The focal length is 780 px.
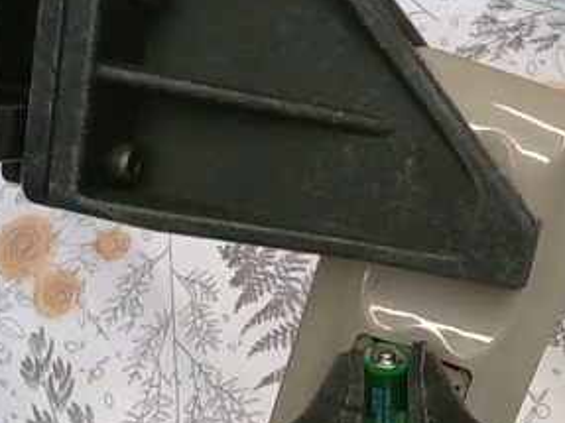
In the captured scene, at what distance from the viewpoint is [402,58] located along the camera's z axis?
0.13m

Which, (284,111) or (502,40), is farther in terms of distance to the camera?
(502,40)

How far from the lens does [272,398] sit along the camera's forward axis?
373mm

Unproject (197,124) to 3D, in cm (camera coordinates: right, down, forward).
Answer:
(-1.4, -1.5, 13.9)

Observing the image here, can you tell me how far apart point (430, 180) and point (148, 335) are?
0.30m

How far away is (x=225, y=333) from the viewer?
39.8 centimetres

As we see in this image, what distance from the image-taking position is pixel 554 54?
41.5 cm

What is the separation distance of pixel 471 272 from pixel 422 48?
0.140 feet

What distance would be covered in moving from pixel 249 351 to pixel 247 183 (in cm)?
26.1

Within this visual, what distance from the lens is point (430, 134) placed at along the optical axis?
131mm

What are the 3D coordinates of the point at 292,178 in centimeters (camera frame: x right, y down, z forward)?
(0.2, -0.6, 13.7)

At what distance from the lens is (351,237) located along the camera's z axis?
0.447ft

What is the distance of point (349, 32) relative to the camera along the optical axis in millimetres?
132

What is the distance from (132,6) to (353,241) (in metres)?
0.05

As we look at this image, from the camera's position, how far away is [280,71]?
135 mm

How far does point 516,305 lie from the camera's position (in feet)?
0.46

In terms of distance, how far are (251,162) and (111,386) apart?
294 mm

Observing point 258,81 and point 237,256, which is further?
point 237,256

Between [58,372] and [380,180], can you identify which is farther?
[58,372]

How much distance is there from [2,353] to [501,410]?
0.35m

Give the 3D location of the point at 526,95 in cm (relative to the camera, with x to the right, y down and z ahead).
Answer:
(4.4, -2.1, 13.8)
